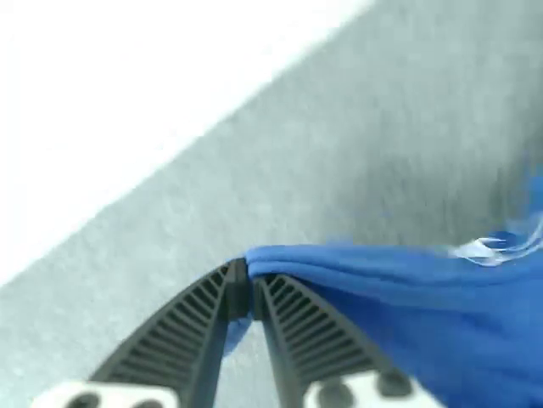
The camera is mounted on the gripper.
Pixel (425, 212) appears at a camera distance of 35 cm.
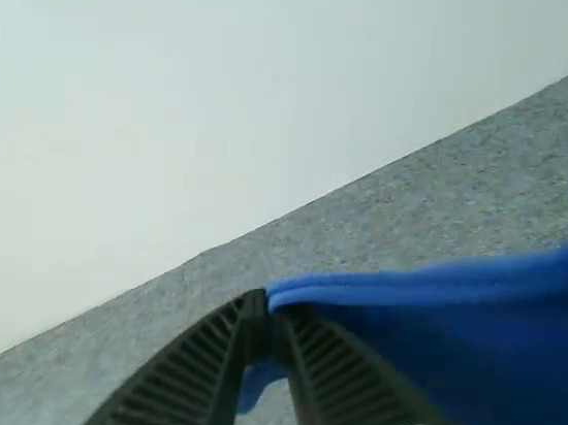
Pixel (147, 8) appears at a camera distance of 40 cm.
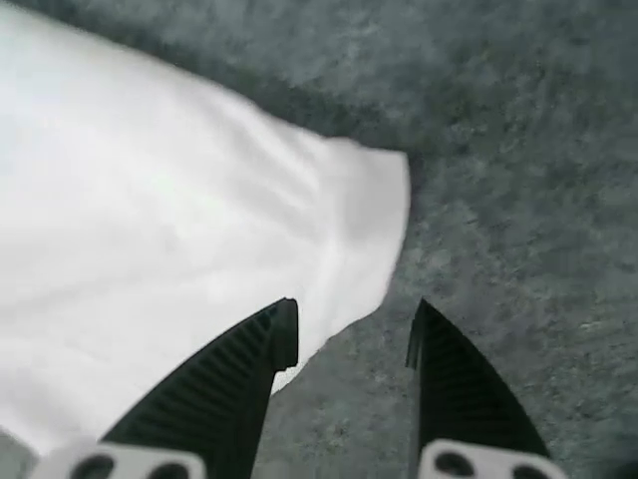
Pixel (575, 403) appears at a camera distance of 20 cm.
